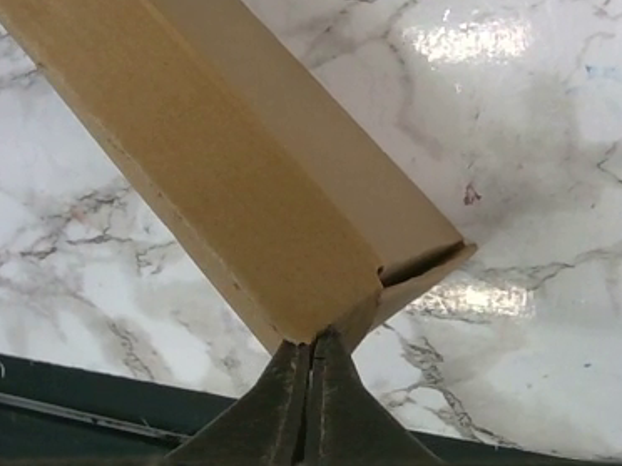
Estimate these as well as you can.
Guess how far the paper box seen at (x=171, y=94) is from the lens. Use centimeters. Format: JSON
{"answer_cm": 17.2}
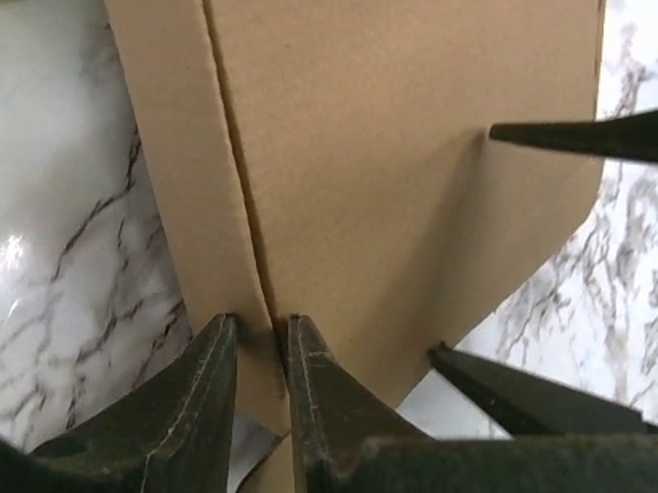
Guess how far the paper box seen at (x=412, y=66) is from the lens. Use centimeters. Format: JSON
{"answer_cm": 16.9}
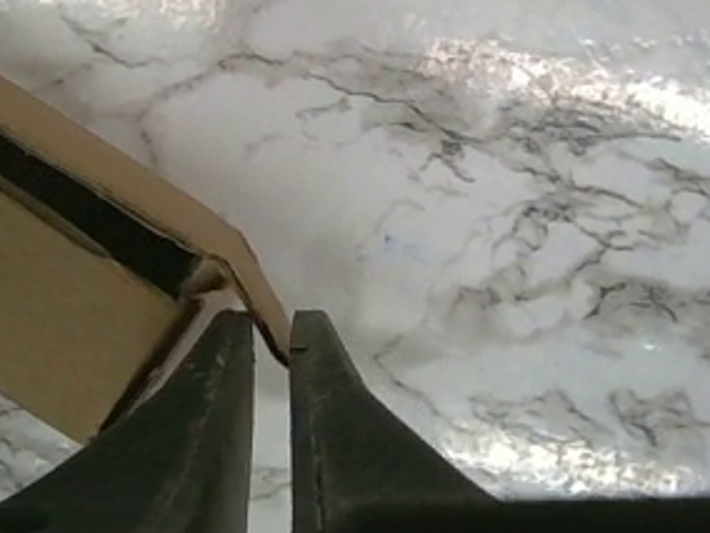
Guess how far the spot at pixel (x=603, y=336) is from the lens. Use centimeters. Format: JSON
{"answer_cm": 29.7}
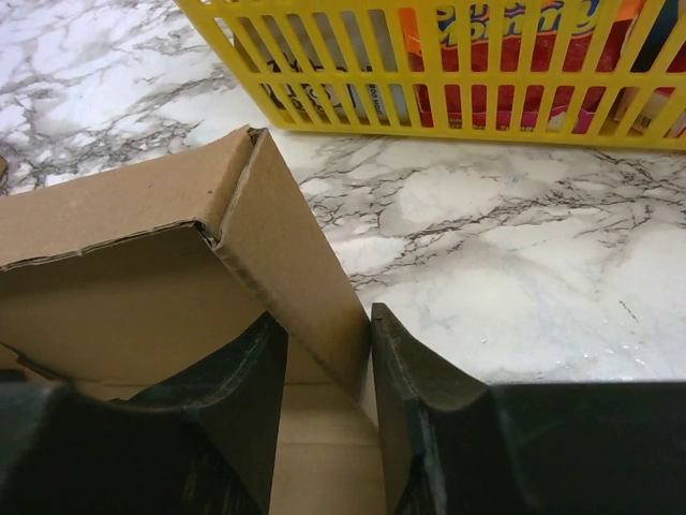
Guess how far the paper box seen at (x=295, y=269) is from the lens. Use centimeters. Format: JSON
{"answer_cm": 11.5}
